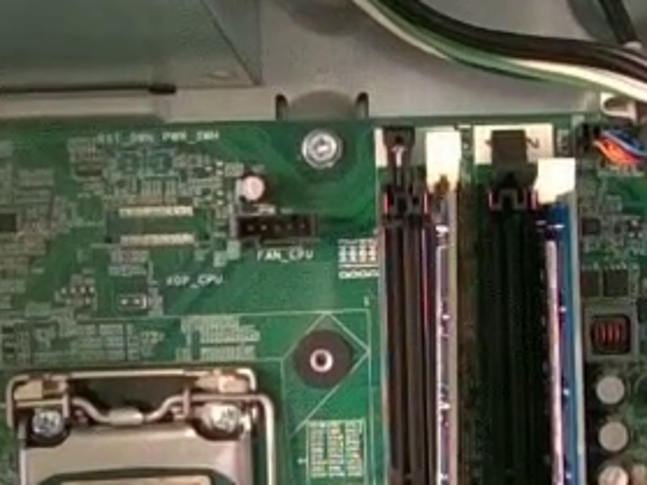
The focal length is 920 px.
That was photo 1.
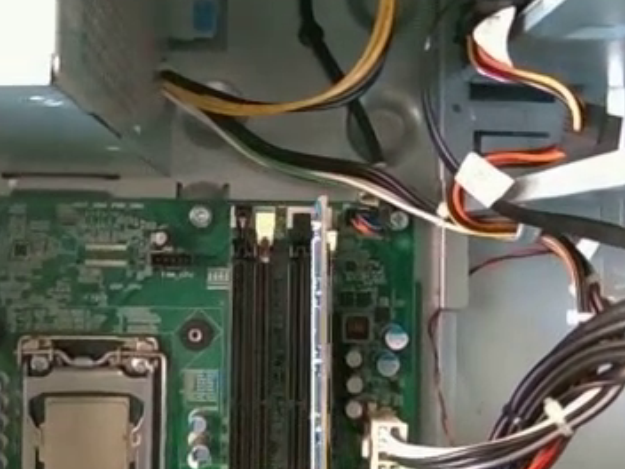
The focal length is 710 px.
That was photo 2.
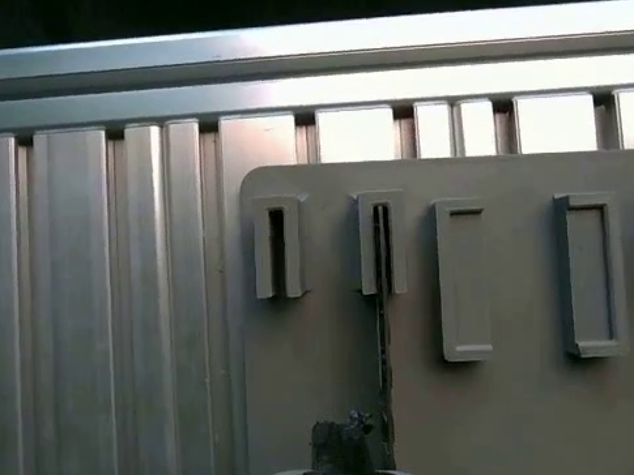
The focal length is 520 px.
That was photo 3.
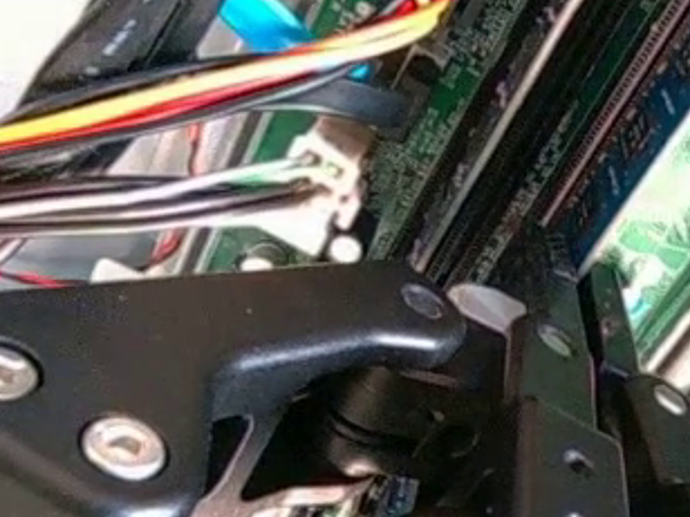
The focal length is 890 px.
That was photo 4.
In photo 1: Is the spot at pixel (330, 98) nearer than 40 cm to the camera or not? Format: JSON {"estimate": true}
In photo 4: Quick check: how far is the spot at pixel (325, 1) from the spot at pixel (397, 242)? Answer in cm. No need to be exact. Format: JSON {"estimate_cm": 5}
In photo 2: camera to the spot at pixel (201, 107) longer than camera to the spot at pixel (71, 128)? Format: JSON {"estimate": true}
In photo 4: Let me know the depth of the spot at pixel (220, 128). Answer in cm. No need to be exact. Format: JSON {"estimate_cm": 18}
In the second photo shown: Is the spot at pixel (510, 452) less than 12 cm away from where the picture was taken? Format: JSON {"estimate": false}
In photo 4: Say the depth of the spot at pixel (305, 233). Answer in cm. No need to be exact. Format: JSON {"estimate_cm": 16}
